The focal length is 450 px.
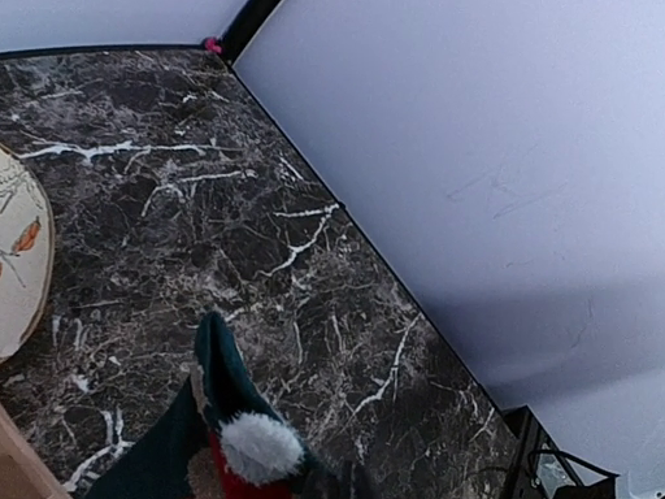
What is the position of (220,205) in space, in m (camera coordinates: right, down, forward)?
(-0.112, -0.043, 0.435)

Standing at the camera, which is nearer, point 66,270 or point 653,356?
point 66,270

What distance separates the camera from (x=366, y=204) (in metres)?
0.636

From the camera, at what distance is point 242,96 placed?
1.877ft

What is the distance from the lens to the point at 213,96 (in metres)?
0.531

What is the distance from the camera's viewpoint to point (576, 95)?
0.456 m

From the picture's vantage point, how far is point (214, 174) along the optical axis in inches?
17.84

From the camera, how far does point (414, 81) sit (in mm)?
550

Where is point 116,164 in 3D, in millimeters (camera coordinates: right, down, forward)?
(-198, -78, 372)

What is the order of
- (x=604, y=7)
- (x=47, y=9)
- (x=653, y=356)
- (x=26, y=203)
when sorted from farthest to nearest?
(x=653, y=356) > (x=604, y=7) > (x=47, y=9) > (x=26, y=203)

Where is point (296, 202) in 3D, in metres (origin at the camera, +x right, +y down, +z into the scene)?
(-0.042, -0.055, 0.518)

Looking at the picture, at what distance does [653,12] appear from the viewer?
37.1 cm

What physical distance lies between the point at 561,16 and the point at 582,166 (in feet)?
0.606

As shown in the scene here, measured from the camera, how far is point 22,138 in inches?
12.38

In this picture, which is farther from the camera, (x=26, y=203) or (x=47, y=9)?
(x=47, y=9)

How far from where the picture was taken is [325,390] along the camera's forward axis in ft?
1.281

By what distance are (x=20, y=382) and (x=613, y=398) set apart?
696 millimetres

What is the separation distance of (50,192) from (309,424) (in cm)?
29.0

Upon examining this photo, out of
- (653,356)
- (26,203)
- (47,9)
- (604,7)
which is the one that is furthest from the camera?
(653,356)

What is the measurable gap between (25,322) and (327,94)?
0.504 metres

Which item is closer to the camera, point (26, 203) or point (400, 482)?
point (26, 203)

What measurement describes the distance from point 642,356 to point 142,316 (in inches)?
23.91

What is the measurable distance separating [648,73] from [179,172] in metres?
0.535
